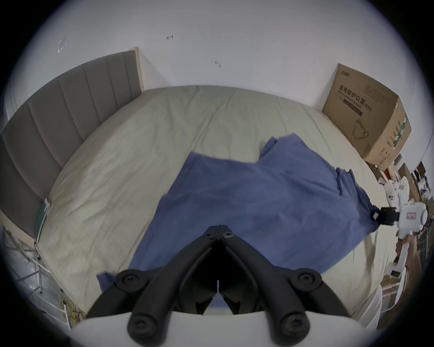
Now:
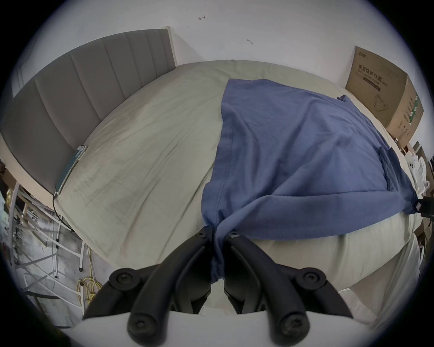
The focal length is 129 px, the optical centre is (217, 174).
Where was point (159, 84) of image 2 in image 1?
[110, 127]
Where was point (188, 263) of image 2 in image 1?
on the gripper
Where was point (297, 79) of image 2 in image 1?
[258, 115]
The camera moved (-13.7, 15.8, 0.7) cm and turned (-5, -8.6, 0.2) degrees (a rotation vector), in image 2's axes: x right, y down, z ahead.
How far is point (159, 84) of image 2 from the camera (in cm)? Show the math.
Same point in image 1: (110, 127)
Lens distortion: too large to triangulate
Depth ≈ 44.0 cm
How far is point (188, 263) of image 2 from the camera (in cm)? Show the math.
Same point in image 1: it moves with the camera, so can't triangulate
Depth ≈ 6.0 cm
